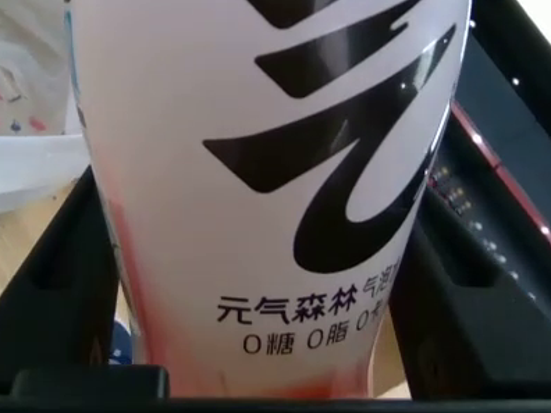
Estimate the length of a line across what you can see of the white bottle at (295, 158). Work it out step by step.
True size: about 5.3 cm
Edges: (91, 158), (433, 158)
Size in the image = 433 - 91 = 342 px
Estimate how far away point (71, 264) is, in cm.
8.5
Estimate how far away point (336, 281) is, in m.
0.072
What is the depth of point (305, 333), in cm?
7.5
